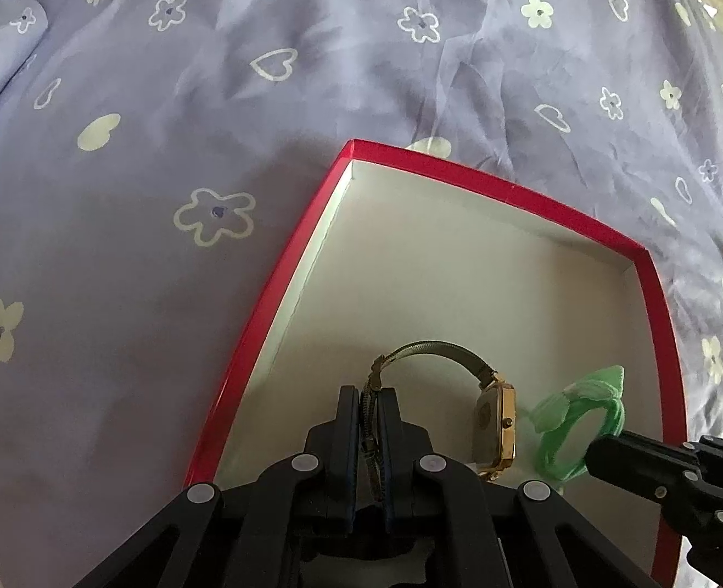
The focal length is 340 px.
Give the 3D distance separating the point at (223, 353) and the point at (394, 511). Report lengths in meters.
about 0.09 meters

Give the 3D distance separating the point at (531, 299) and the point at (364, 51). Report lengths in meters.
about 0.23 meters

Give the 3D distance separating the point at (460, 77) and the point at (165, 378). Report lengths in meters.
about 0.31 meters

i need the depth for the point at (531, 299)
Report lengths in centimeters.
about 16 centimeters

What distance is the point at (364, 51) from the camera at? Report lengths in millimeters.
about 227 millimeters

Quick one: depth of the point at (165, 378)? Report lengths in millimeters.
about 115 millimeters

